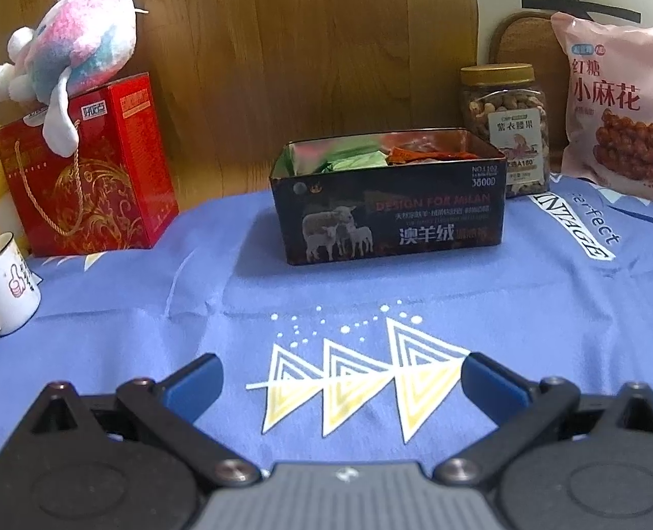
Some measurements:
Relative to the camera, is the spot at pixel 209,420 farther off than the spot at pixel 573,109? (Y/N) N
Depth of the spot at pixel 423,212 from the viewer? approximately 31 centimetres
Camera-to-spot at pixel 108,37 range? approximately 29 centimetres
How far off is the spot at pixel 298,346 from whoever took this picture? approximately 25 centimetres
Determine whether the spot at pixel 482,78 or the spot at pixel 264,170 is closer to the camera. the spot at pixel 482,78
